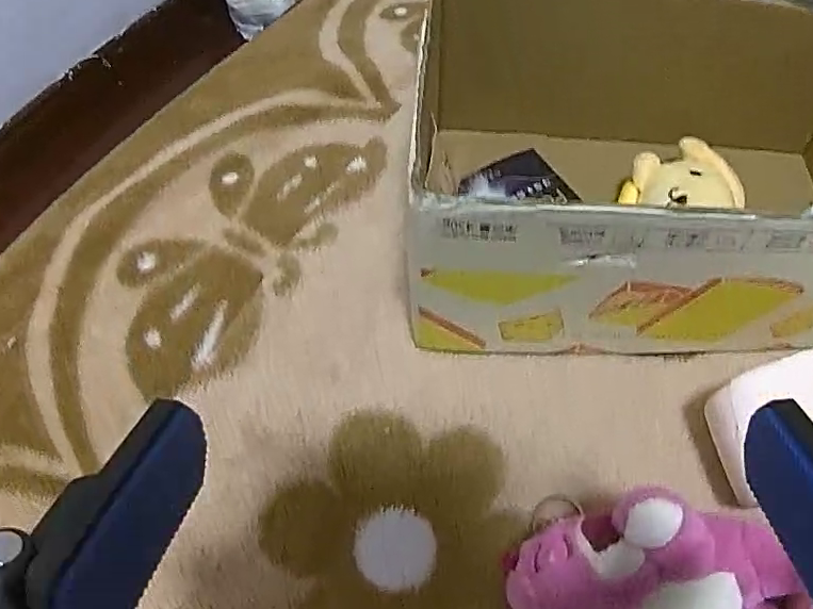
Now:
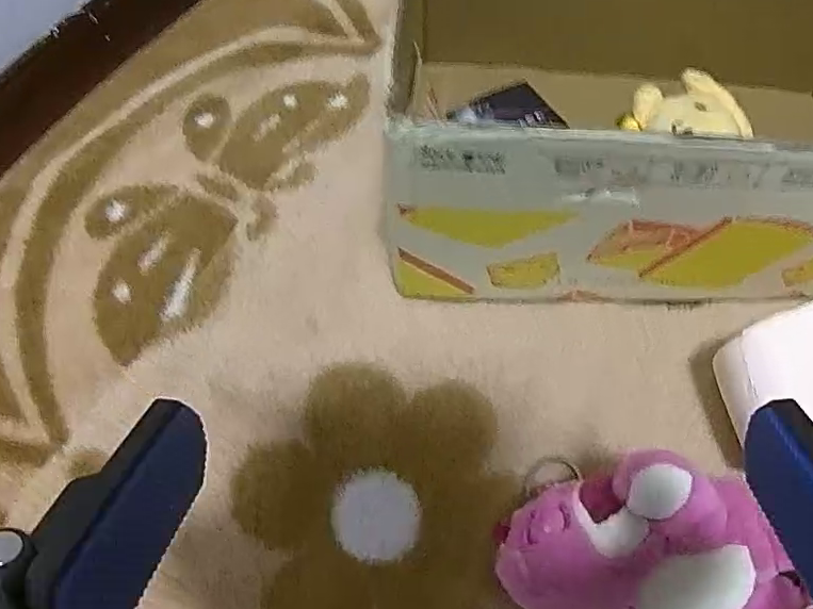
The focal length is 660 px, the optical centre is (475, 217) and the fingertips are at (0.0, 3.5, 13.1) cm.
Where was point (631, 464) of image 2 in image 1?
[628, 499]
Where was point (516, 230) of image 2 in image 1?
[524, 290]
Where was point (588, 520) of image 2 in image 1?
[589, 549]
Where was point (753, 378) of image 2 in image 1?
[740, 423]
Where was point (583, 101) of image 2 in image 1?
[587, 166]
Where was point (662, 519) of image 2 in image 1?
[656, 548]
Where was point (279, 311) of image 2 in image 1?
[304, 361]
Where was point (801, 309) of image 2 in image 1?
[787, 359]
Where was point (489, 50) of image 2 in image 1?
[500, 118]
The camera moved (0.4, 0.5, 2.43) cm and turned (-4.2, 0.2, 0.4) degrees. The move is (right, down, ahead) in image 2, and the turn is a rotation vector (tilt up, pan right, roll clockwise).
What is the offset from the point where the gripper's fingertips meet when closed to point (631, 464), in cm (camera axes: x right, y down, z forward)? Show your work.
Match in image 1: (628, 499)
Lens distortion: too large to triangulate
Depth by eye: about 18.2 cm
Right of the camera: about 4.6 cm
Down from the camera: about 7.3 cm
From the fingertips = (right, down, depth) - fingertips = (4.6, 7.3, 18.2) - (0.0, 3.5, 13.1) = (4.6, 3.8, 5.1) cm
Would closing now pinch that exact spot? no
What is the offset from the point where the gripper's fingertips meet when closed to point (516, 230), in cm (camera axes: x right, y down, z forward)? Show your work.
Match in image 1: (524, 290)
Lens distortion: too large to triangulate
Depth by eye: about 22.7 cm
Right of the camera = (x - centre x) * depth / focal length = (516 - 475) * 22.7 / 660 = 1.4 cm
Down from the camera = (y - centre y) * depth / focal length = (230 - 217) * 22.7 / 660 = 0.4 cm
From the fingertips = (right, down, depth) - fingertips = (1.4, 0.4, 22.7) - (0.0, 3.5, 13.1) = (1.4, -3.1, 9.6) cm
Would closing now pinch that exact spot? no
